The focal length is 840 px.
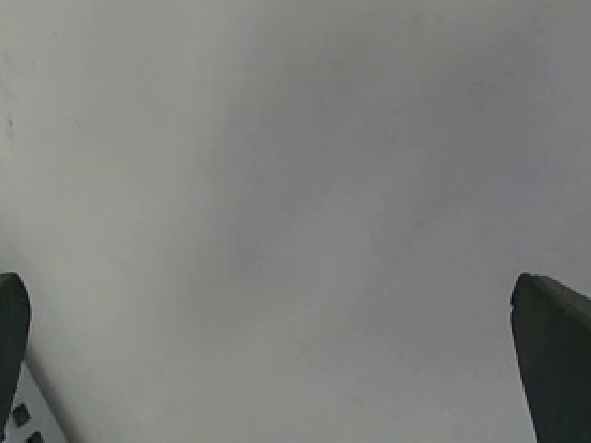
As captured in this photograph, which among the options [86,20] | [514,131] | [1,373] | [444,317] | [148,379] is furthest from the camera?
[148,379]

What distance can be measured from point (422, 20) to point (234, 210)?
77mm

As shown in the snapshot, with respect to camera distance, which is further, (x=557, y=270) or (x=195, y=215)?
(x=195, y=215)

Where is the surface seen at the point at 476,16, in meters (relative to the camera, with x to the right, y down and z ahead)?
(0.040, -0.045, 0.185)

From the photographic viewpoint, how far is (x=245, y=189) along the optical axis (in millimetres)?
230

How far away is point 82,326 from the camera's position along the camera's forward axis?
281 millimetres

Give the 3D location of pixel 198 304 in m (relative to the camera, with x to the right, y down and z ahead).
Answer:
(-0.029, 0.025, 0.252)

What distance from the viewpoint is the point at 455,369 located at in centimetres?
21.5

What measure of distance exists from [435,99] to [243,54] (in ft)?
0.17

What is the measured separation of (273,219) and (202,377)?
62 millimetres

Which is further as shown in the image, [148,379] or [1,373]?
[148,379]

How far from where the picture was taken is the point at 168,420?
0.899ft

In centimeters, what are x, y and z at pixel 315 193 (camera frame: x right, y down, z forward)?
(0.5, -0.7, 21.9)

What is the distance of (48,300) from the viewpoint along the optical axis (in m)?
0.28

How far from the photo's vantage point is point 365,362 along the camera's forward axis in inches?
8.99

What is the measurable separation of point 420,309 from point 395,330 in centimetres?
1.0

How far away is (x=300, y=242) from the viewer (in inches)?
8.92

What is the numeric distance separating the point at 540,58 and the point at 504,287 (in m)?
0.06

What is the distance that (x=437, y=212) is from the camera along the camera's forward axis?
20.4 centimetres

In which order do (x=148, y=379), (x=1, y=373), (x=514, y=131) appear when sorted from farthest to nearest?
(x=148, y=379) > (x=514, y=131) > (x=1, y=373)

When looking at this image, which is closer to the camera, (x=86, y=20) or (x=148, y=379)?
(x=86, y=20)

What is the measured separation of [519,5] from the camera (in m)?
0.18

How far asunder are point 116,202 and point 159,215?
0.053 feet
